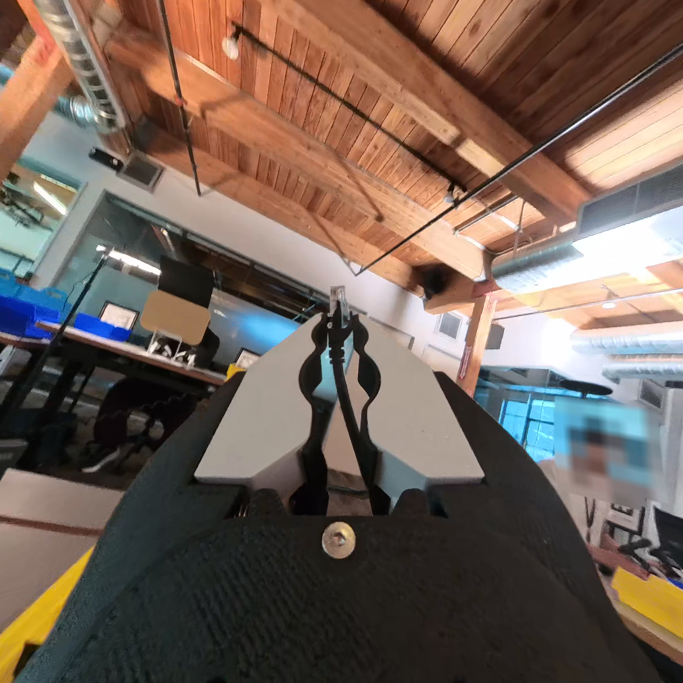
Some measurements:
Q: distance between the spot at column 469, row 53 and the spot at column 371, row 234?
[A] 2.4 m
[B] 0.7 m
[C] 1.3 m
[A]
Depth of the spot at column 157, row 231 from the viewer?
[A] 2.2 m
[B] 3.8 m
[B]
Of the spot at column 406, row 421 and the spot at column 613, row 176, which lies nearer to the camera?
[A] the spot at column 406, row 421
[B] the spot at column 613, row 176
[A]
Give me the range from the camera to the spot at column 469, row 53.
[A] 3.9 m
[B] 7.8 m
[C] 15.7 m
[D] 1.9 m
[D]
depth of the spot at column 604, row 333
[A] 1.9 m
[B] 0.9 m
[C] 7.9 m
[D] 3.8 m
[D]
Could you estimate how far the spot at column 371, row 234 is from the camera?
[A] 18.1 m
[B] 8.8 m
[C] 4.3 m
[C]
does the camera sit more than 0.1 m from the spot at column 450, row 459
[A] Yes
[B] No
[B]
